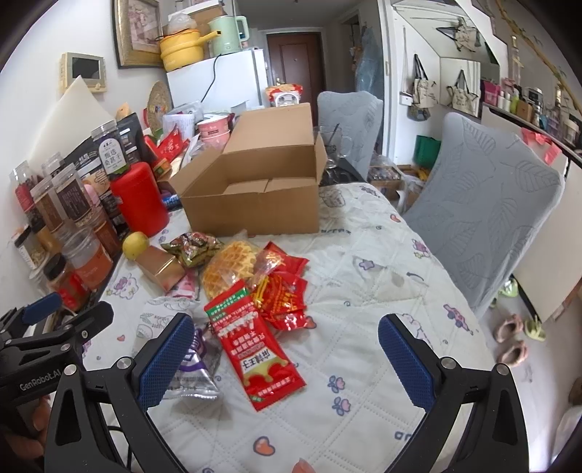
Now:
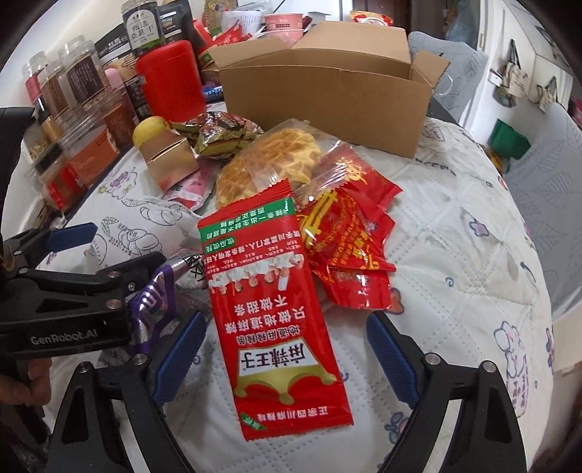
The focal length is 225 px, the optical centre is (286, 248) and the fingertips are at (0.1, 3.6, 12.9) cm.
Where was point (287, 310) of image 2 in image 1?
[256, 336]
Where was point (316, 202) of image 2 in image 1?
[258, 285]
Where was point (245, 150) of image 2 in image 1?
[214, 260]
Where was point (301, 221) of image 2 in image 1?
[253, 297]
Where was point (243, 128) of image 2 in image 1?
[207, 243]
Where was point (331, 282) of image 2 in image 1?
[274, 320]
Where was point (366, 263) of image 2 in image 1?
[289, 308]
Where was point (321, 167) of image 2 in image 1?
[258, 262]
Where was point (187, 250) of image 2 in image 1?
[197, 321]
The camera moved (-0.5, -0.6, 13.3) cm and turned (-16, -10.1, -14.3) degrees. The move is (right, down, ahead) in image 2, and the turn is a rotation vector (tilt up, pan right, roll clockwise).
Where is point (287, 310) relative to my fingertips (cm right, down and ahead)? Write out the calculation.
Match in image 1: (256, 336)
Lens distortion: too large to triangulate
Depth by eye ≈ 9.8 cm
Right of the camera = (x − centre x) × depth ÷ focal length = (287 − 286) × 9.8 ÷ 225 = 0.0 cm
Down from the camera = (y − centre y) × depth ÷ focal length = (310 − 248) × 9.8 ÷ 225 = 2.7 cm
Offset = (right, down, depth) − fingertips = (0.0, 2.7, 9.8) − (0.1, 3.6, 12.9) = (-0.1, -0.9, -3.1) cm
Between the fingers? maybe
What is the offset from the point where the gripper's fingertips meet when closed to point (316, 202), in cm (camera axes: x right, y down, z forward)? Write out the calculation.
Match in image 1: (258, 285)
Lens distortion: too large to triangulate
Depth by eye ≈ 12.4 cm
Right of the camera = (x − centre x) × depth ÷ focal length = (316 − 286) × 12.4 ÷ 225 = 1.7 cm
Down from the camera = (y − centre y) × depth ÷ focal length = (202 − 248) × 12.4 ÷ 225 = -2.5 cm
Offset = (right, down, depth) − fingertips = (1.7, -2.5, 12.4) − (0.1, 3.6, 12.9) = (1.6, -6.1, -0.5) cm
Between the fingers? no
